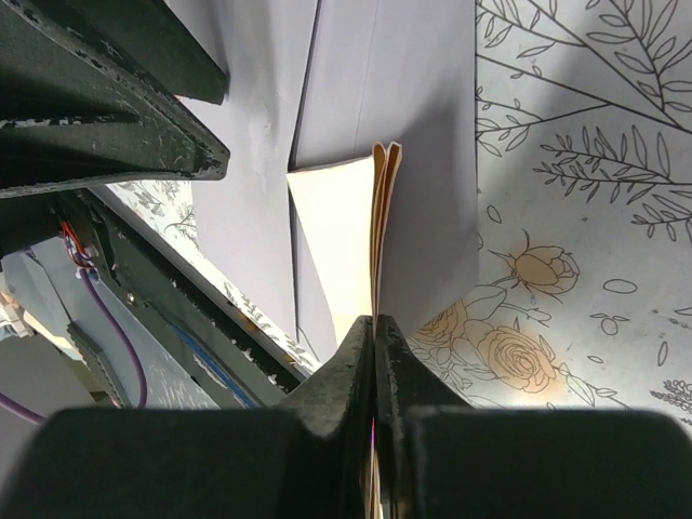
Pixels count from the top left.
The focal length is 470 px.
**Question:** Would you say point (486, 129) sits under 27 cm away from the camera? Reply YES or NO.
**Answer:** YES

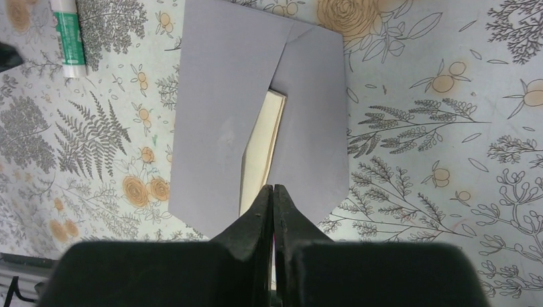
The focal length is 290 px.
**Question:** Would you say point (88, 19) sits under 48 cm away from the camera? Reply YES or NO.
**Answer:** YES

